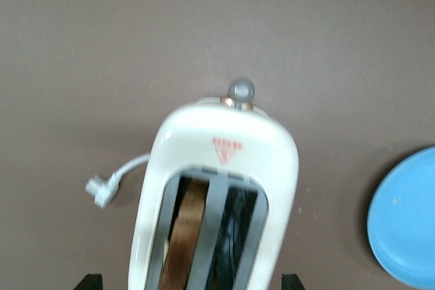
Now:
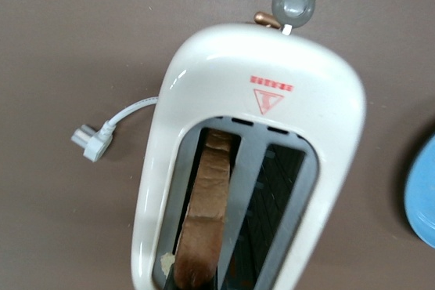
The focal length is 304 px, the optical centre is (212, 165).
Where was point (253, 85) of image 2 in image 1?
[215, 144]
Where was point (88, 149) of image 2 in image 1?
[98, 196]
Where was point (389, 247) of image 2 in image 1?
[364, 283]
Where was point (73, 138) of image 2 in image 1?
[87, 187]
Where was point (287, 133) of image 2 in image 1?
[242, 179]
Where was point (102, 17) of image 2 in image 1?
[114, 93]
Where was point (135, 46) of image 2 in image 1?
[139, 114]
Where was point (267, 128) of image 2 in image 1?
[227, 175]
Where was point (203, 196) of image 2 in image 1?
[180, 223]
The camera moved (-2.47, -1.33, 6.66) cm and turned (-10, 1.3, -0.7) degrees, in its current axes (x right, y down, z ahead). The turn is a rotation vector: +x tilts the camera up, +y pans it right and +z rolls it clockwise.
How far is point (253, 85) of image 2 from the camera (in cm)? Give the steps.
Match in image 1: (215, 144)
Lens distortion: small
Corrected for the turn = (215, 144) rotated by (10, -1.3, 0.7) degrees = (209, 89)
Parallax in x = 209 - 253 = -44 px
Pixels from centre = 209 - 212 = -3 px
Depth = (focal length * move right - pixels from centre * move ahead) / parallax = (304 * (-2.47) - (-3) * 6.66) / (-44) = (-750.88 - (-19.98)) / (-44) = -730.9 / (-44) = 16.6 cm
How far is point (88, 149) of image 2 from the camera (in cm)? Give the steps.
Match in image 1: (98, 196)
Lens distortion: small
Corrected for the turn = (98, 196) rotated by (10, -1.3, 0.7) degrees = (90, 141)
Parallax in y = 141 - 149 = -8 px, too small to triangulate
Depth ~ 32.4 cm
